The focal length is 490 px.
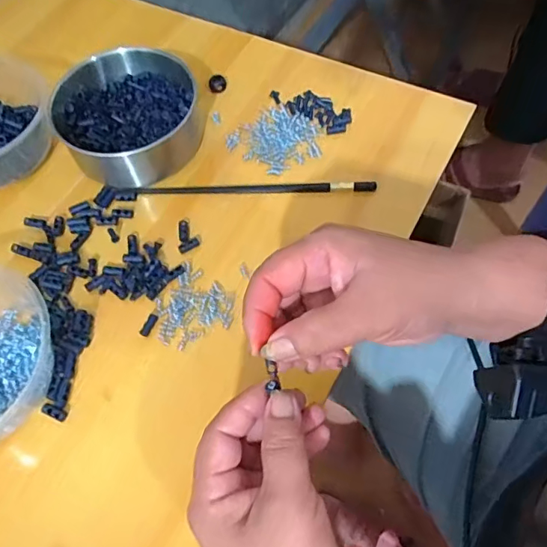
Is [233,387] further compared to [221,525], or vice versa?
[233,387]

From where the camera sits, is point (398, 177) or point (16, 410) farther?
point (398, 177)

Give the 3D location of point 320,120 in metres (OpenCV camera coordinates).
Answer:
(0.045, -0.146, 0.475)

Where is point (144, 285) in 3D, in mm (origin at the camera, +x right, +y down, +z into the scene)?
(-105, 10, 392)

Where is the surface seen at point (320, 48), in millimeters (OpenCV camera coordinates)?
(100, -481, 1067)

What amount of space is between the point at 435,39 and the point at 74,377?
1005mm

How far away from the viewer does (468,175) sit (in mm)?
990

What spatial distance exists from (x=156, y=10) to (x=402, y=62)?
0.58m

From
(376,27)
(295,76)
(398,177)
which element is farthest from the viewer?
(376,27)

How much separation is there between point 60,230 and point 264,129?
21.0 centimetres

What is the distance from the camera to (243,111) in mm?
492

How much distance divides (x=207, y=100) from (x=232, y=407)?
1.137 ft

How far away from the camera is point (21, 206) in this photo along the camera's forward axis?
0.44 m

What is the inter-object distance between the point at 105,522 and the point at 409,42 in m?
1.06

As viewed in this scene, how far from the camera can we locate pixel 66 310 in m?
0.39

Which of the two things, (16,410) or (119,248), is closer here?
(16,410)

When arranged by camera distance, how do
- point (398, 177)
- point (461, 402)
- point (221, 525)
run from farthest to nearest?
point (398, 177), point (461, 402), point (221, 525)

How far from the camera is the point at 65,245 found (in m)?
0.42

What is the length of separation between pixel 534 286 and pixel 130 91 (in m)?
0.40

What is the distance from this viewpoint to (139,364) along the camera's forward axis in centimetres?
36.8

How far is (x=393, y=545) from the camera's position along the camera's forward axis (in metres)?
0.70

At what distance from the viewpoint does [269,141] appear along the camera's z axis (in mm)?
464

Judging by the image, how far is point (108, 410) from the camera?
0.35m
